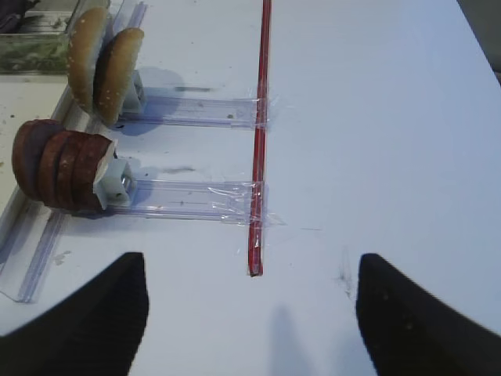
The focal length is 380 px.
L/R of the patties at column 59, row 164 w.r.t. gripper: Left.
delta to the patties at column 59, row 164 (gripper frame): Left by 142 mm, down by 23 mm, forward by 170 mm.
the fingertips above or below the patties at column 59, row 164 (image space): Below.
